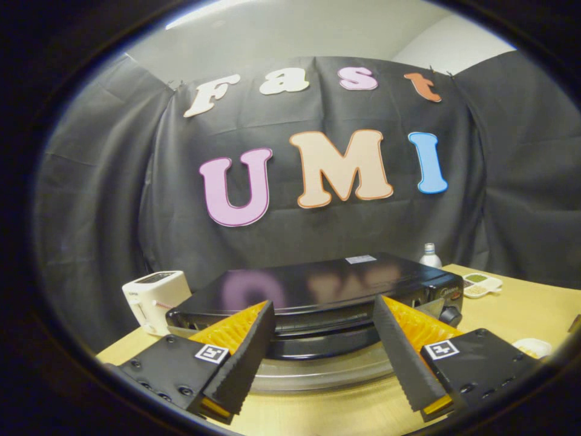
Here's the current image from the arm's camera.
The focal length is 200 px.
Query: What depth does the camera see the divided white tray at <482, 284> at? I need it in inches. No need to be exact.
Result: Approximately 12 inches
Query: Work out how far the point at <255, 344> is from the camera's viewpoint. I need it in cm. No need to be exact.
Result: Approximately 9 centimeters
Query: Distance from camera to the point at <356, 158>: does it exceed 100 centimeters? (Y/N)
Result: N
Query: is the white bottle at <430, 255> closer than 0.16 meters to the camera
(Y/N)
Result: N
